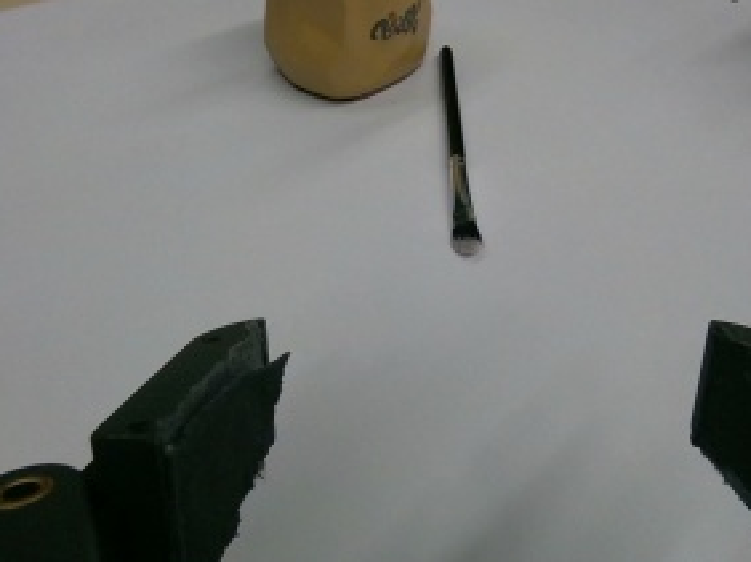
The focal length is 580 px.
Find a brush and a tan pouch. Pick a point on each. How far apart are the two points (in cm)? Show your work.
Brush: at (467, 235), depth ≈ 23.1 cm
Tan pouch: at (344, 43), depth ≈ 25.9 cm
Difference in the image plane ≈ 10.5 cm
Depth difference = 25.9 - 23.1 = 2.8 cm
Total distance = √(difference in the image plane² + depth difference²) = √(10.5² + 2.8²) = 10.9 cm
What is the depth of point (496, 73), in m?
0.313
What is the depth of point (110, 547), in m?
0.066
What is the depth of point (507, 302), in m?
0.213
